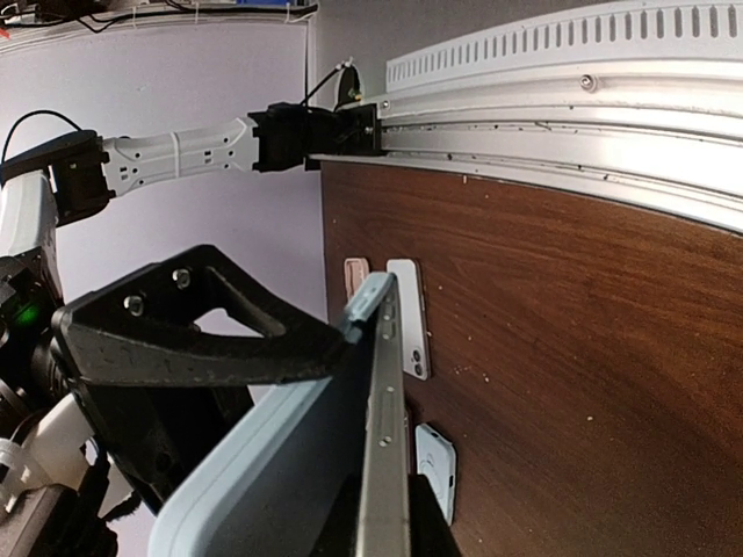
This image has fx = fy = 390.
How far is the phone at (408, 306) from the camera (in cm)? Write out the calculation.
Actual span ≈ 14.6 cm
Opposite edges: (401, 259), (421, 378)
Span in the image = √((421 - 401)² + (378 - 259)²) = 121 px
Distance = focal length × actual span / span in the image = 390 × 14.6 / 121 = 47.1 cm
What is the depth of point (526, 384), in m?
0.313
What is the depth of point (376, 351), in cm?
10.9
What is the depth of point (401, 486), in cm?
6.5
